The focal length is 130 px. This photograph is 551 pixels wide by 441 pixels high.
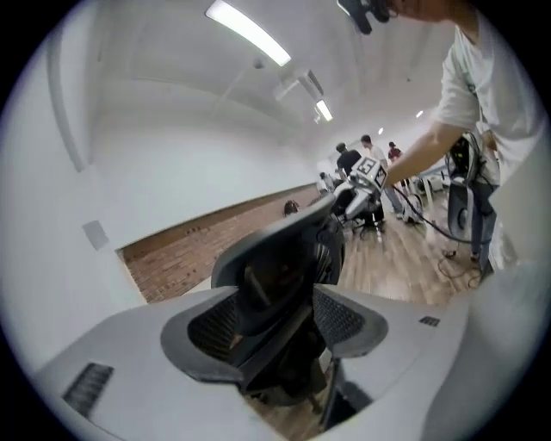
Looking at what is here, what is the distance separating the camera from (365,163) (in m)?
0.32

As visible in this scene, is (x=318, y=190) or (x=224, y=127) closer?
(x=224, y=127)

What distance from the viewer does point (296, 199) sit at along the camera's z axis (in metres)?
3.61

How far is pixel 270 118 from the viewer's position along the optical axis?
8.980ft

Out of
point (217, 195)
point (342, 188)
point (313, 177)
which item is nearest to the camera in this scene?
point (342, 188)

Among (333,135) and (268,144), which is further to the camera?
(333,135)

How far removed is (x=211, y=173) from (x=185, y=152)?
1.595 ft

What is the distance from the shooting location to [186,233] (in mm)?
1367

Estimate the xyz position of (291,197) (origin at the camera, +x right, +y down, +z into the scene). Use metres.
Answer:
(0.386, -0.625, 3.438)

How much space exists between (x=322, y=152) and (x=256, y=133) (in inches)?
110.67

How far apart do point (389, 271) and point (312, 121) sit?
12.905ft

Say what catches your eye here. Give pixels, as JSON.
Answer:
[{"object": "chair", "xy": [283, 257]}]

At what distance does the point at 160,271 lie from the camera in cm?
103.6

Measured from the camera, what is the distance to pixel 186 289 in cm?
117.8

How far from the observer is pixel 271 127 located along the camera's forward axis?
3.12 meters

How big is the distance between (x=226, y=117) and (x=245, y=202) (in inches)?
74.11

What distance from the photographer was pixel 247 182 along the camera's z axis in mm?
2254

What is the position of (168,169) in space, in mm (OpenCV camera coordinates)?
(-1337, -636, 1256)
